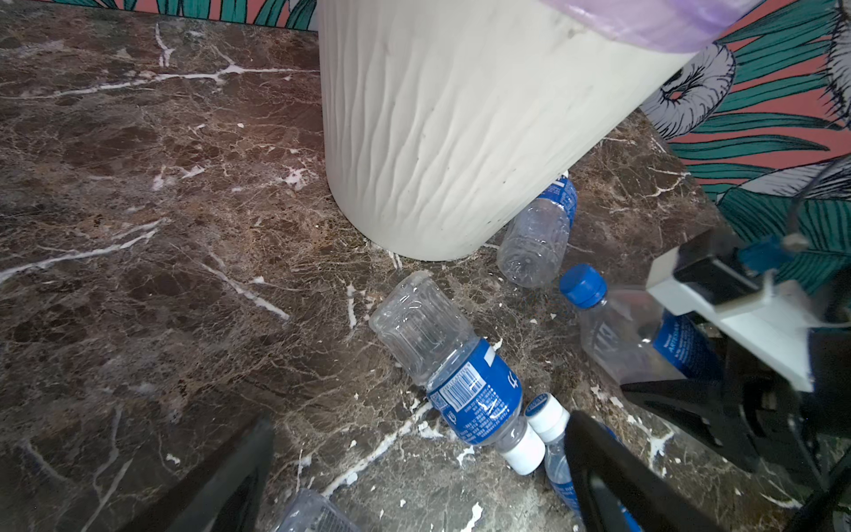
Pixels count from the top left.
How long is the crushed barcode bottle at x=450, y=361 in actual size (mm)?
160 mm
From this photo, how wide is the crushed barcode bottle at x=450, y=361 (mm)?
61 mm
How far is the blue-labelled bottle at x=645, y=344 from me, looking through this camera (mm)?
225 mm
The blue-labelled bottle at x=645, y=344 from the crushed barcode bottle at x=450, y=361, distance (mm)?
148 mm
